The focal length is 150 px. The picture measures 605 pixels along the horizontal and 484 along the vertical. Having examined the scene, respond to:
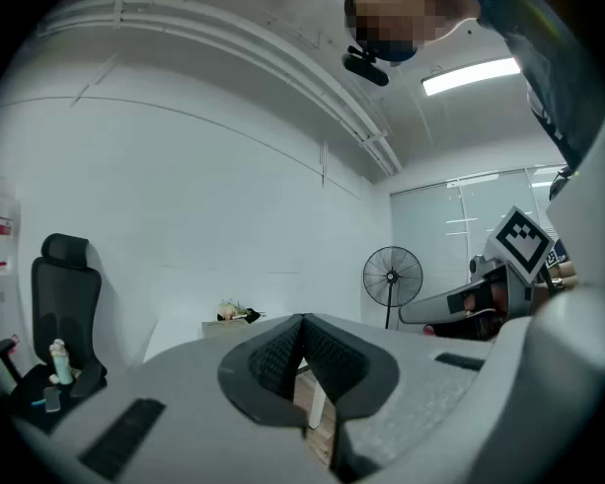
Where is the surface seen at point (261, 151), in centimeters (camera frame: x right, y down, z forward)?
(-36.7, -80.7, 117.7)

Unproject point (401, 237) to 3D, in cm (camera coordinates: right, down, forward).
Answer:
(156.0, -6.9, 210.7)

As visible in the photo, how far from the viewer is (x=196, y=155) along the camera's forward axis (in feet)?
2.770

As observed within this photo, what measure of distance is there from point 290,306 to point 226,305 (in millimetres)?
582

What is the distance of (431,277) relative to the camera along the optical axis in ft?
5.525

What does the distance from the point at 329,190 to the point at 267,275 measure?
1.211m

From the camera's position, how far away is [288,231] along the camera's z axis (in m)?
1.306

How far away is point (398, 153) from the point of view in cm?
226.0

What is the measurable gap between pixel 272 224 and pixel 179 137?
1002 mm

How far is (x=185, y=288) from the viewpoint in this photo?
76.9 cm

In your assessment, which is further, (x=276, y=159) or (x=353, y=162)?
(x=353, y=162)

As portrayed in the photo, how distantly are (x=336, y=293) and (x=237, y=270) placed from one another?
44.99 inches

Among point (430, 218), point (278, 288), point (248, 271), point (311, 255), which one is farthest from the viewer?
point (430, 218)

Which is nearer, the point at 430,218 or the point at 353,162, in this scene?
the point at 430,218

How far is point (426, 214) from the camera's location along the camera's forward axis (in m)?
1.857

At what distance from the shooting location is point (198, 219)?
859 millimetres

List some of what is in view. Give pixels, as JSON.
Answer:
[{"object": "red-and-white label", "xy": [0, 226]}]

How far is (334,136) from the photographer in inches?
76.61
